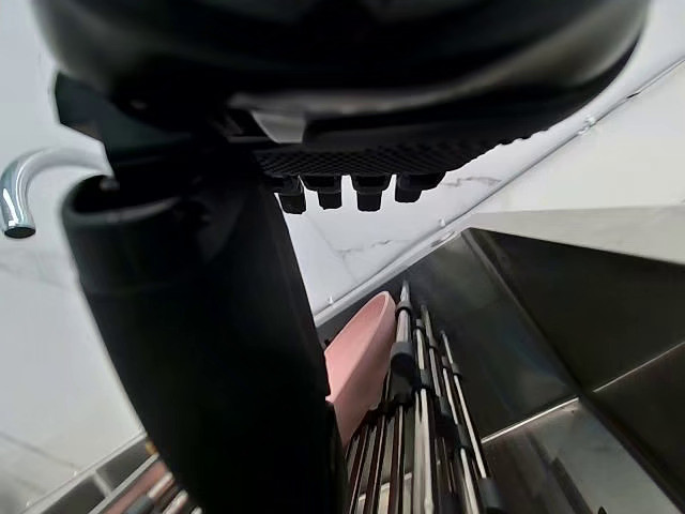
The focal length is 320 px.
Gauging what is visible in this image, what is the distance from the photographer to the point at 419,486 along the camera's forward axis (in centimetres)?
9.6

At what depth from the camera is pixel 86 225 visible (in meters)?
0.042

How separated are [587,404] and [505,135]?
32.6 centimetres

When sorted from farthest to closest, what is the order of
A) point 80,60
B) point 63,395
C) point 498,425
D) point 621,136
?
point 63,395, point 621,136, point 498,425, point 80,60

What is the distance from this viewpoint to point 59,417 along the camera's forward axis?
0.663m

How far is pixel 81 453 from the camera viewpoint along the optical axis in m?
0.669

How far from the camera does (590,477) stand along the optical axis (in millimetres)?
250

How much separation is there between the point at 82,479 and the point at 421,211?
711mm

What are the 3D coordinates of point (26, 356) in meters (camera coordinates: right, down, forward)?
(-0.665, 0.194, 0.655)

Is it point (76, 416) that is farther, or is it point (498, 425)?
point (76, 416)

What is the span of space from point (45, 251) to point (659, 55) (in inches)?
40.10

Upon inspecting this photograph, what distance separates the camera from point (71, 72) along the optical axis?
0.145 feet

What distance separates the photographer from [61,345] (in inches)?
24.92

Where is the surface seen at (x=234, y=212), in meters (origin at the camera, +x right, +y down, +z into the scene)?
(-0.018, -0.008, 0.051)

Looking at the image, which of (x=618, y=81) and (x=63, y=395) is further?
(x=63, y=395)

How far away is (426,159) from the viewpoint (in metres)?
0.073

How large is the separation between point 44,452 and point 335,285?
0.768 metres
